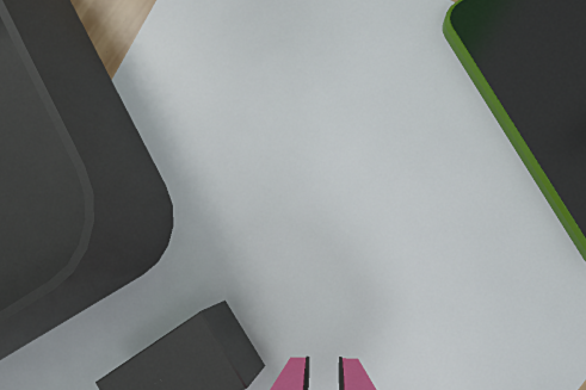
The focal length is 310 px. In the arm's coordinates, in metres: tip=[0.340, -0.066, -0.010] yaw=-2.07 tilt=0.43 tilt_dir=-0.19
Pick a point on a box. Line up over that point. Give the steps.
Box: pixel (180, 377)
Where the gripper would land: (332, 339)
Gap right in the image ~ -0.068 m
Gap up in the image ~ -0.013 m
Image right, in the arm's axes = (cos(yaw), sin(yaw)) = (cos(-2.07), sin(-2.07)) = (-0.479, -0.878)
Image up, in the arm's axes = (-sin(yaw), cos(yaw)) = (0.878, -0.479)
Move = gap right * image right + gap up * image up = -0.068 * (-0.479, -0.878) + (-0.013) * (0.878, -0.479) = (0.021, 0.066) m
Goal = tip + move = (0.340, -0.066) + (0.021, 0.066) = (0.361, 0.000) m
Length of the move = sqrt(0.021**2 + 0.066**2) = 0.069 m
Lined up to begin with (within 0.02 m)? 0.069 >= 0.02, so no
